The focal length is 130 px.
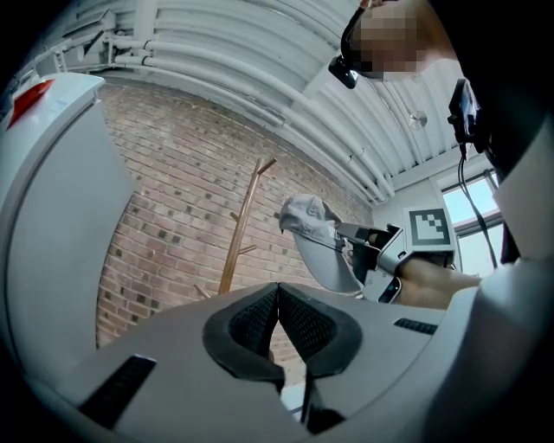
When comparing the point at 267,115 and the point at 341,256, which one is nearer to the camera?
the point at 341,256

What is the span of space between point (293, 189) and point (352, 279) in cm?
97.5

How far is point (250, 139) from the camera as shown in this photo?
40.55 inches

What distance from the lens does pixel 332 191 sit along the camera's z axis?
144.6 cm

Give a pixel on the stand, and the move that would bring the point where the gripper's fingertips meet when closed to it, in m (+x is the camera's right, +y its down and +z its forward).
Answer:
(238,225), offset (-0.138, -0.035, 0.322)

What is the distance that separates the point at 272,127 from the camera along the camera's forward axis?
1.19 m

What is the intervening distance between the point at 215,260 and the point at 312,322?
707 millimetres

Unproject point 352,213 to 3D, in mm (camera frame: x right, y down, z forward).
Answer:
(991, -86, 1568)

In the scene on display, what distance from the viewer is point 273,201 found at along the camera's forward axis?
0.97 meters

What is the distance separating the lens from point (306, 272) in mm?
939

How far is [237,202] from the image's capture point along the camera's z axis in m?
0.82

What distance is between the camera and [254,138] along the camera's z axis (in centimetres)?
105.8

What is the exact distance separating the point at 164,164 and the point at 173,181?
0.14 metres

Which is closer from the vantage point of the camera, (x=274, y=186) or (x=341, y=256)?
(x=341, y=256)

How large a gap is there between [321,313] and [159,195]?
34.64 inches

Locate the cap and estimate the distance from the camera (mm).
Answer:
(317,238), 223 mm

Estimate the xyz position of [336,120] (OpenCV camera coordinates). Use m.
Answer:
(0.695, -1.165, 1.236)

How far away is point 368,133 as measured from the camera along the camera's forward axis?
1.26 m

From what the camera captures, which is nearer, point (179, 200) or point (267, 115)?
point (179, 200)
